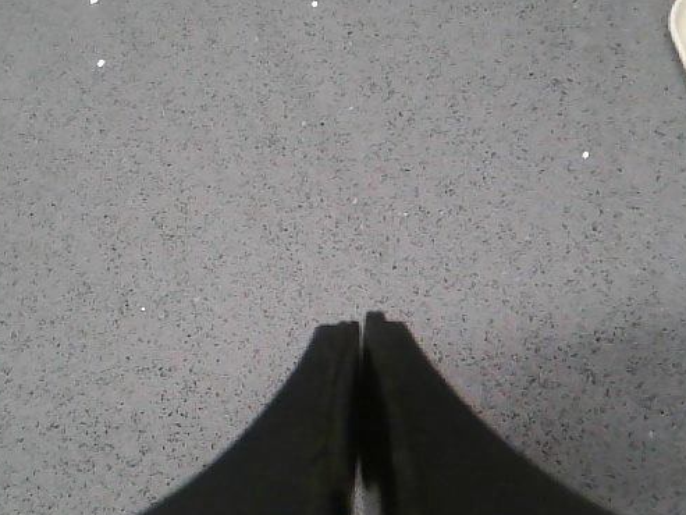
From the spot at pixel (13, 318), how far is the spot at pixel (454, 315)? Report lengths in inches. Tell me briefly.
12.2 inches or so.
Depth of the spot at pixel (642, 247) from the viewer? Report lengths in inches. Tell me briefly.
About 14.5 inches.
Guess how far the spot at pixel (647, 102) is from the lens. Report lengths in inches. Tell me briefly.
Depth: 15.6 inches.
